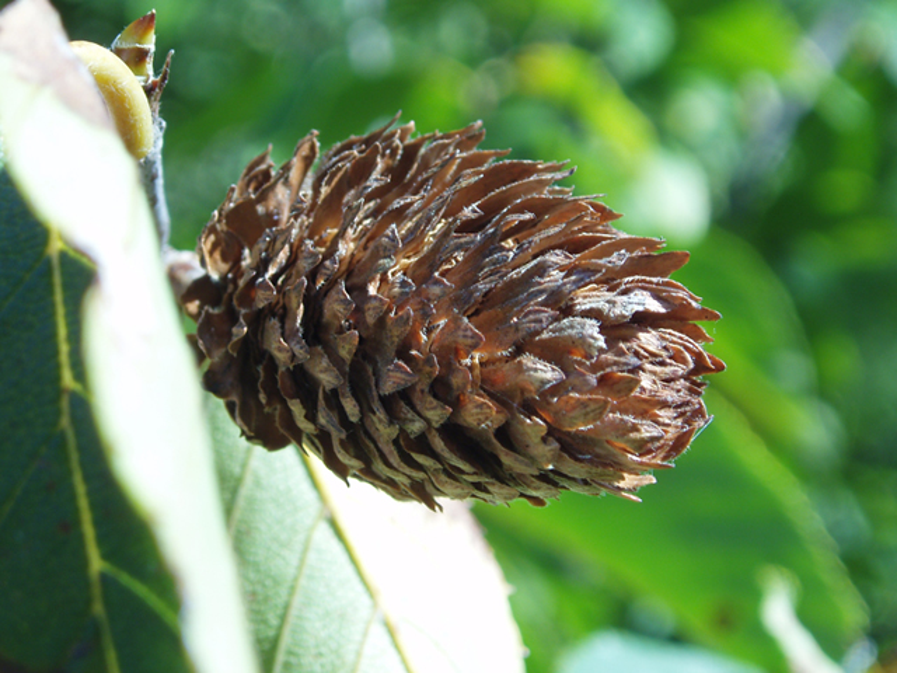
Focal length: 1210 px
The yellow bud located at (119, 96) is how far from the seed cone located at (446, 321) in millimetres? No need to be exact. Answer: 18 mm
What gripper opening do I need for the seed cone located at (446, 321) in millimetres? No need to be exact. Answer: 19 mm
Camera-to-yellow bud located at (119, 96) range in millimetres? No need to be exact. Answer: 56 mm
